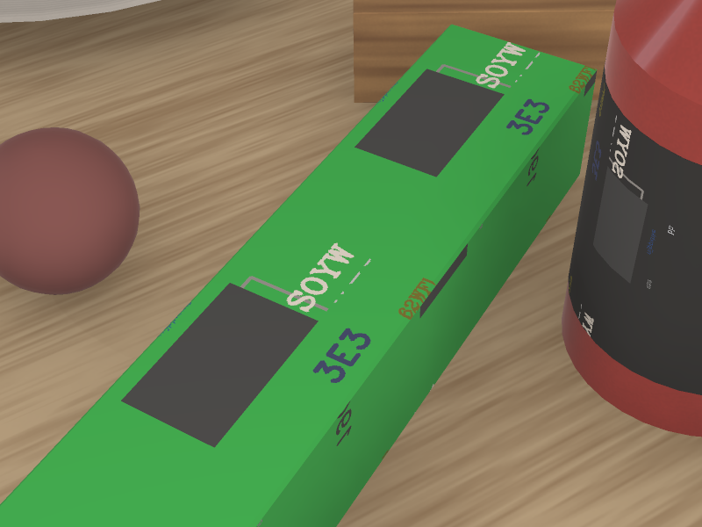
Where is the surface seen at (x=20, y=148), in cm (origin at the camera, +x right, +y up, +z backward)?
(-8.1, 2.8, -28.7)

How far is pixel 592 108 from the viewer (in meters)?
0.366

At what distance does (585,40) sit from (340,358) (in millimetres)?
157

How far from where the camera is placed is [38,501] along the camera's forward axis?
0.721 ft

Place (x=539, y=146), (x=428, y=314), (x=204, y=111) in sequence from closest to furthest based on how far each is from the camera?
(x=428, y=314) → (x=539, y=146) → (x=204, y=111)

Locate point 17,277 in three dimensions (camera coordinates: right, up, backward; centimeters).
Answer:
(-8.3, -0.3, -29.1)

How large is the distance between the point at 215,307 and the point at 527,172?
0.089 meters

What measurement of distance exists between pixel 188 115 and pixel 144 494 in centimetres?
17.1

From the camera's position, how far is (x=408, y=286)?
0.848 feet

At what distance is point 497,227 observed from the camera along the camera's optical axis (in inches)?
11.25

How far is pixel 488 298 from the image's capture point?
302 millimetres

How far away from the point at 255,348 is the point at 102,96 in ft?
0.515

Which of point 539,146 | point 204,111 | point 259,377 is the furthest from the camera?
point 204,111

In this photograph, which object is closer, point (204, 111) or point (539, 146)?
point (539, 146)

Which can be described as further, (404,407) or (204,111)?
(204,111)

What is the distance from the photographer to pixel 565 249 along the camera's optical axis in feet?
1.054

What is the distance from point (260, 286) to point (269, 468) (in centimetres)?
4.9

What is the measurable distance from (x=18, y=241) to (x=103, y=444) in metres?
0.075

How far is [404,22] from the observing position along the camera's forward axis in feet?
1.143

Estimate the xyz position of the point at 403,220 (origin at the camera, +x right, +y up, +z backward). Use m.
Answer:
(0.012, 0.010, -0.274)

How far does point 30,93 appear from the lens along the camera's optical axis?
0.375 meters

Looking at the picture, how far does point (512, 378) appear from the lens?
289mm

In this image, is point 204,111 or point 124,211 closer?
point 124,211
